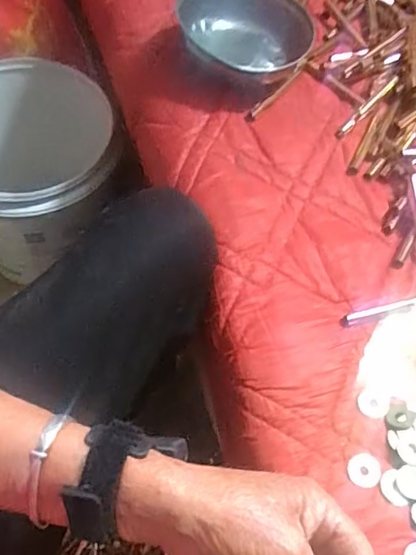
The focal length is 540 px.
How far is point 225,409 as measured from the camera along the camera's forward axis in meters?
0.410

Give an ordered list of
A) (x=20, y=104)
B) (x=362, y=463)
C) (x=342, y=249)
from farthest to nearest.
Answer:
(x=20, y=104), (x=342, y=249), (x=362, y=463)

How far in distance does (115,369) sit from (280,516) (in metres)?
0.193

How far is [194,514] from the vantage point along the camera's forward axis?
0.262 meters

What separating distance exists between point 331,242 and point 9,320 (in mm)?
284

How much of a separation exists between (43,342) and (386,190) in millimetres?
348

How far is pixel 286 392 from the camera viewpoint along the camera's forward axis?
0.410 metres

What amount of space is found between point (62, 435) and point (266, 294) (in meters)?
0.222

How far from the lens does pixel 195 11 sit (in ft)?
1.934

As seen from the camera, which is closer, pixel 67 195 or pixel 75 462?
pixel 75 462

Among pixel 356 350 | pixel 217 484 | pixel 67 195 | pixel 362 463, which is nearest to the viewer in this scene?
pixel 217 484

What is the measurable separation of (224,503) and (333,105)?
445 millimetres

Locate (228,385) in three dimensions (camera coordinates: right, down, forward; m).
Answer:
(0.016, 0.085, 0.415)

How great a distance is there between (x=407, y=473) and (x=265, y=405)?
111 millimetres

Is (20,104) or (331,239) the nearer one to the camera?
(331,239)

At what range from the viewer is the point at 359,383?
42.1cm

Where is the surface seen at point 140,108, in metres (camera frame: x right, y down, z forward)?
(-0.073, -0.180, 0.588)

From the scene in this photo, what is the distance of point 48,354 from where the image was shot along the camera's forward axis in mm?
400

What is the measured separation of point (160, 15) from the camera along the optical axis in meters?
0.620

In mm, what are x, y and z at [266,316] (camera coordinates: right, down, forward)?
(48, 33, 442)

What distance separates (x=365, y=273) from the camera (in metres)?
0.478

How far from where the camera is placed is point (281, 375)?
41.6cm

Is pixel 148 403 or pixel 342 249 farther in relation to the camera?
pixel 342 249
